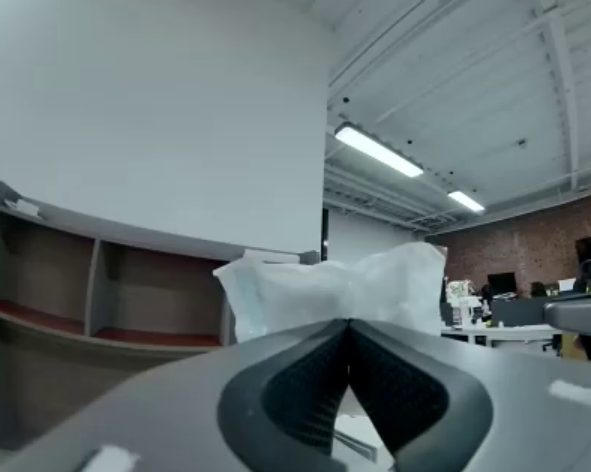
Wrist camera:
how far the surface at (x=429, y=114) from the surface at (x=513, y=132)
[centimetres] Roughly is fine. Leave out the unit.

121

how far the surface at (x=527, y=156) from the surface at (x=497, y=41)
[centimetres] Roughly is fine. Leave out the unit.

222

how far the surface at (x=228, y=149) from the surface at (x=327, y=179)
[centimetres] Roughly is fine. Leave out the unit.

297

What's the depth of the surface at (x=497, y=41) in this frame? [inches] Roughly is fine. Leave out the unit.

35

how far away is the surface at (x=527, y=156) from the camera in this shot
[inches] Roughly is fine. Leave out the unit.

81

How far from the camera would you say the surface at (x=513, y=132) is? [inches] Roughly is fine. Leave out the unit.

68

